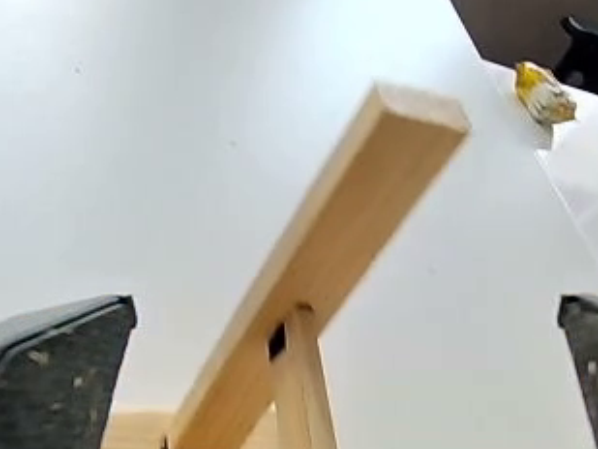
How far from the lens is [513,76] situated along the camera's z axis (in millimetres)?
748

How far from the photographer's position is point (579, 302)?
0.304 ft

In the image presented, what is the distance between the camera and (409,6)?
2.510ft

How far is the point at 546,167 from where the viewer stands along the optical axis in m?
0.628

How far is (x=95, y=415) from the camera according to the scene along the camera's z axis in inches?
3.65
